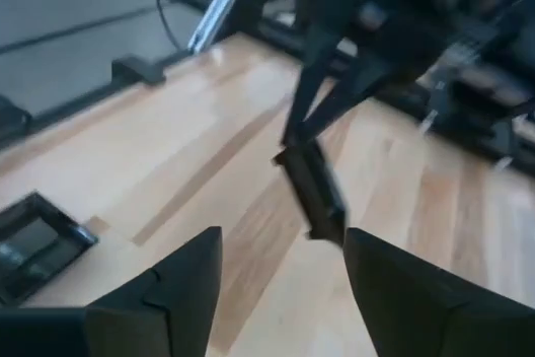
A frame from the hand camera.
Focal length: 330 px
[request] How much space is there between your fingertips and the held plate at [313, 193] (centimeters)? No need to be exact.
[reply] 4 cm
